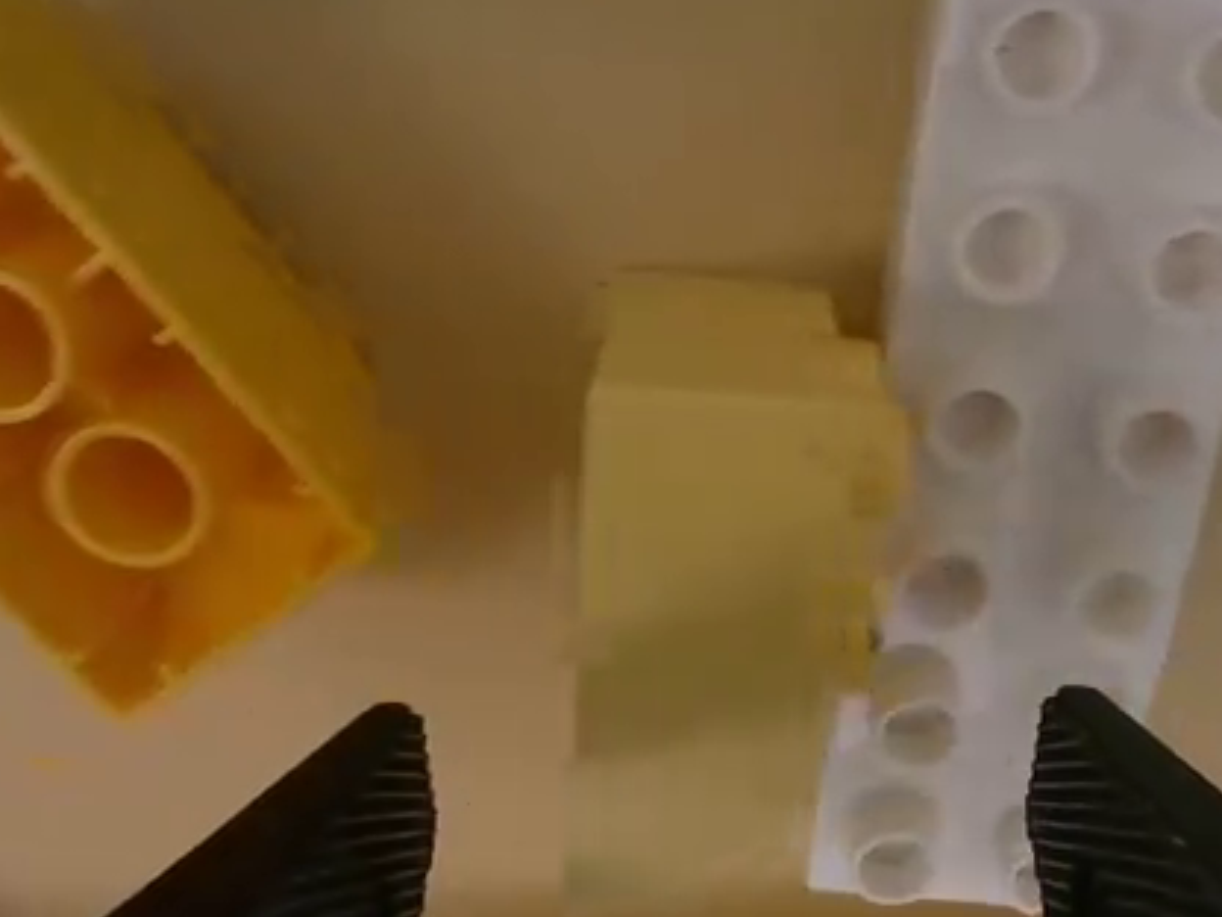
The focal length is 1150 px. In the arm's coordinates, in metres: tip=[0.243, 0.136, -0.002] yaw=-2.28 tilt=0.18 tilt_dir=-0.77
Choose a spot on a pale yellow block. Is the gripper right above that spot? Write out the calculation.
Pale yellow block: pixel (721, 571)
Going straight down, the gripper lands at: (736, 762)
Gap right in the picture ~ -0.002 m
Gap up in the picture ~ 0.017 m
Picture right, in the arm's axes = (cos(yaw), sin(yaw)) = (cos(-2.28), sin(-2.28)) = (-0.651, -0.759)
Picture up, in the arm's axes = (-sin(yaw), cos(yaw)) = (0.759, -0.651)
Move = gap right * picture right + gap up * picture up = -0.002 * (-0.651, -0.759) + 0.017 * (0.759, -0.651) = (0.014, -0.010) m
New position = tip + move = (0.243, 0.136) + (0.014, -0.010) = (0.257, 0.126) m
Length of the move = sqrt(0.014**2 + (-0.010)**2) = 0.017 m
Lined up (within 0.02 m)? 0.017 < 0.02, so yes
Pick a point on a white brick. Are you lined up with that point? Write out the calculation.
White brick: pixel (1091, 277)
Going straight down, the gripper lands at: (736, 762)
Gap right in the picture ~ 0.033 m
Gap up in the picture ~ 0.036 m
Picture right, in the arm's axes = (cos(yaw), sin(yaw)) = (cos(-2.28), sin(-2.28)) = (-0.651, -0.759)
Picture up, in the arm's axes = (-sin(yaw), cos(yaw)) = (0.759, -0.651)
Move = gap right * picture right + gap up * picture up = 0.033 * (-0.651, -0.759) + 0.036 * (0.759, -0.651) = (0.006, -0.048) m
New position = tip + move = (0.243, 0.136) + (0.006, -0.048) = (0.249, 0.088) m
Length of the move = sqrt(0.006**2 + (-0.048)**2) = 0.048 m
Lined up (within 0.02 m)? 0.048 >= 0.02, so no
